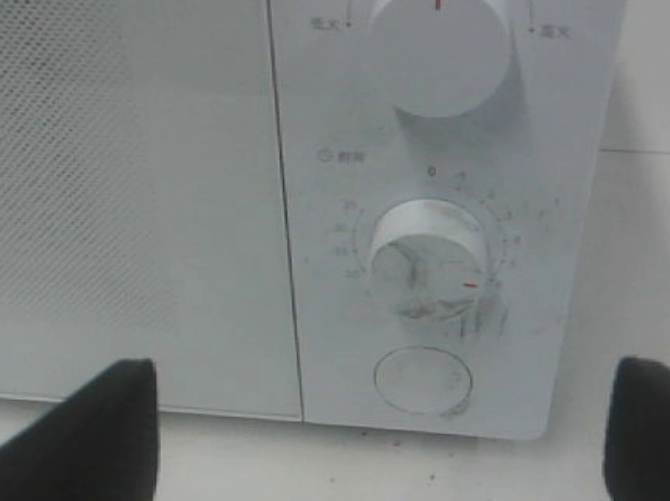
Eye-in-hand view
[INFO] fingers to the round button near 422,381 forward along the tool axis (centimeters): 14
[INFO] distance, fingertips to the white microwave near 249,128 (centimeters): 13
[INFO] the round button near 422,381 left-right relation to gripper: right
